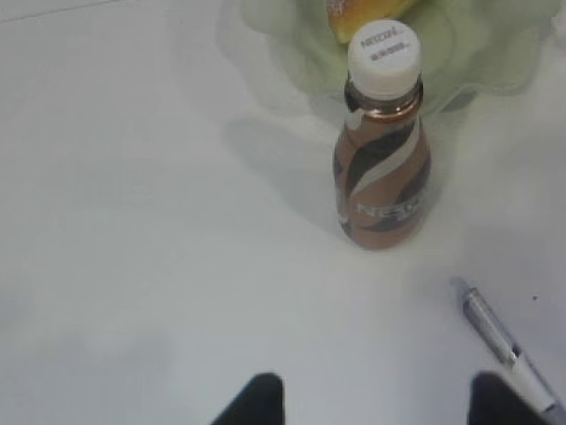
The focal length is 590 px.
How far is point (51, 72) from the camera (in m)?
0.46
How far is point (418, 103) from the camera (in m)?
0.28
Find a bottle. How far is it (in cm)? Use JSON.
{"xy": [382, 148], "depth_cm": 29.9}
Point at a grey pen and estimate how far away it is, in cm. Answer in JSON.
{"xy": [522, 377], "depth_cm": 36.1}
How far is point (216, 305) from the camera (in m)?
0.39
